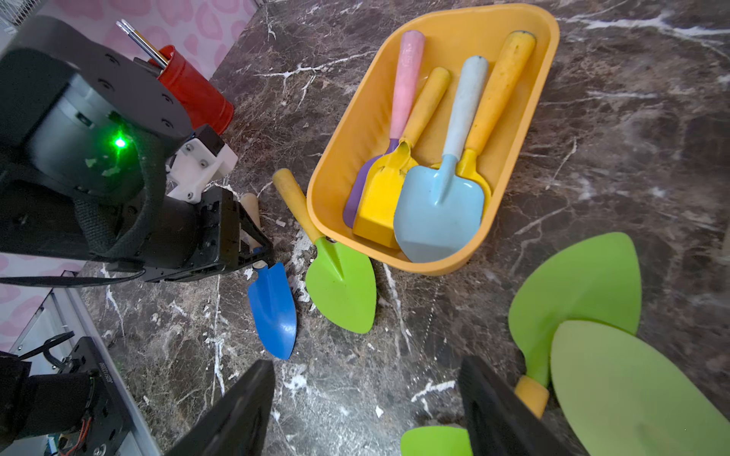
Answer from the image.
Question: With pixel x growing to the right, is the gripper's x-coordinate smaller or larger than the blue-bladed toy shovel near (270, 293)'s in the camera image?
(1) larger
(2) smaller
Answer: (1) larger

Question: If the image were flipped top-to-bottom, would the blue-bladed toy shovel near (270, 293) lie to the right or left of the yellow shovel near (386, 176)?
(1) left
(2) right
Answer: (1) left

